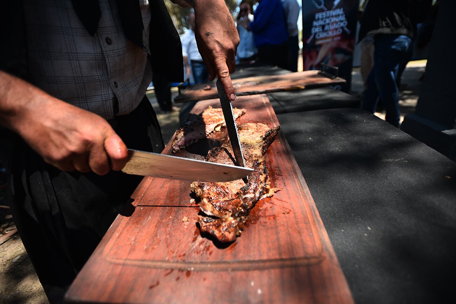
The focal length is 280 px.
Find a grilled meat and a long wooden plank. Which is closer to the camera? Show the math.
Grilled meat: at (236, 192), depth: about 53.0 cm
Long wooden plank: at (261, 85), depth: about 113.3 cm
Comparison: 53.0 < 113.3
Answer: grilled meat
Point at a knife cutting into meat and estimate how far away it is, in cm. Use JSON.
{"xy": [181, 168], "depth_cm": 48.3}
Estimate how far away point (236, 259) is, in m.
0.440
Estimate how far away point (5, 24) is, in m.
0.451
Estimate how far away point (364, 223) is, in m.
0.480
